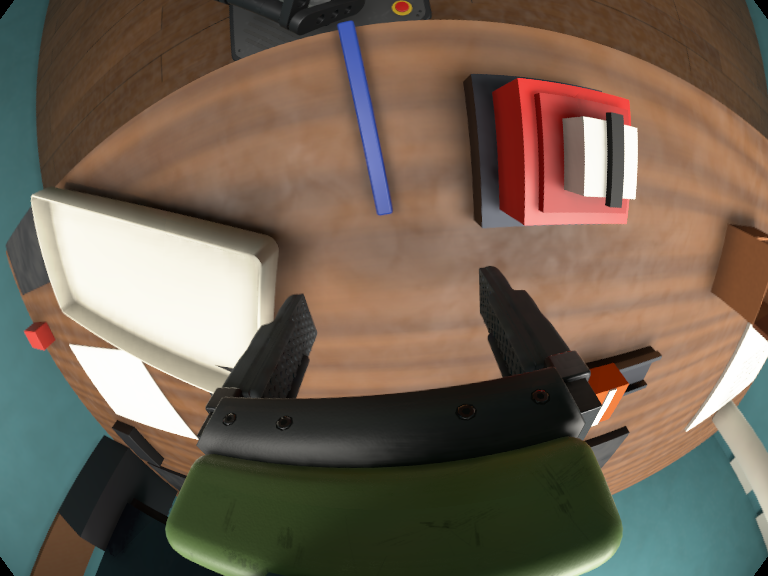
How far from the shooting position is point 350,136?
17.0 cm

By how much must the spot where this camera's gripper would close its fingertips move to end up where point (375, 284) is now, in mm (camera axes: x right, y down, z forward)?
(-11, -11, 67)

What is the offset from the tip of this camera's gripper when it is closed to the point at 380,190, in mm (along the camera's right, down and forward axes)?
(-7, -72, 23)

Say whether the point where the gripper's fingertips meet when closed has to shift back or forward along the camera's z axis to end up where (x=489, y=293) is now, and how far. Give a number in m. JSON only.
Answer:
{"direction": "back", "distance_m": 0.030}

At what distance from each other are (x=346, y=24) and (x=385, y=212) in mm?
135

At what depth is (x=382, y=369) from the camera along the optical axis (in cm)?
26.1

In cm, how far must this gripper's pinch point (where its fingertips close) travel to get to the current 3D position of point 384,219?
7.1

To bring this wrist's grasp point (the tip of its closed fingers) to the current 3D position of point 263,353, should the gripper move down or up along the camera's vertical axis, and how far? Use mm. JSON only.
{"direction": "down", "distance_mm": 19}

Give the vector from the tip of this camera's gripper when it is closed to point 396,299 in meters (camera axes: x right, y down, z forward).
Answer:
(0.005, 0.001, 0.072)

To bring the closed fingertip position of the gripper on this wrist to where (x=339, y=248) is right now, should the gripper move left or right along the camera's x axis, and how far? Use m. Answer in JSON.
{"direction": "left", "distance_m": 0.038}

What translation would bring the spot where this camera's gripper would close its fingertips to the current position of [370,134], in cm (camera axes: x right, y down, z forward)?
(-1.3, -10.5, 0.6)

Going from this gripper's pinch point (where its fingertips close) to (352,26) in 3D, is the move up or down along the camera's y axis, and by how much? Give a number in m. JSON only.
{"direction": "up", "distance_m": 0.175}

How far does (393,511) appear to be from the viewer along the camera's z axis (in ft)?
0.125

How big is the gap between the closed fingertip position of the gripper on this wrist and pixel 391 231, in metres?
0.068

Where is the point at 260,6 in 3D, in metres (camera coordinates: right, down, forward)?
(-0.228, -0.520, 0.298)

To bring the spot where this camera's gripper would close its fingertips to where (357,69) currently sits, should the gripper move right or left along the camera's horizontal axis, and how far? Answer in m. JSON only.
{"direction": "left", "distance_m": 0.021}

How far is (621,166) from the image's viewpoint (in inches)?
3.42

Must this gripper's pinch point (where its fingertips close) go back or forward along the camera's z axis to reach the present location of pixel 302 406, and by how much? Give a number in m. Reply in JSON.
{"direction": "back", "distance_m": 0.088}
